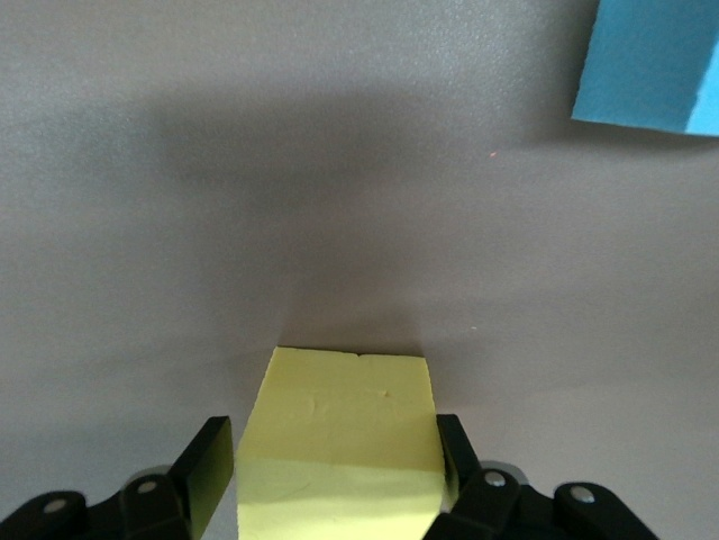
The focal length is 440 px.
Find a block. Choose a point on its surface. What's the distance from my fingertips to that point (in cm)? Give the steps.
Where the fingertips would meet: pixel (333, 430), depth ≈ 16.4 cm
Block: pixel (340, 460), depth ≈ 12.5 cm
Forward = object depth − fingertip depth = 12.5 − 16.4 = -3.9 cm
Right of the fingertips ≈ 0.5 cm
Down from the fingertips ≈ -0.5 cm
Straight-line distance = √(forward² + right² + down²) = √((-3.9)² + 0.5² + (-0.5)²) = 4.0 cm
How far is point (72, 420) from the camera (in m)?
0.194
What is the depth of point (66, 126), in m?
0.146
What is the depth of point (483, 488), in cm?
10.6
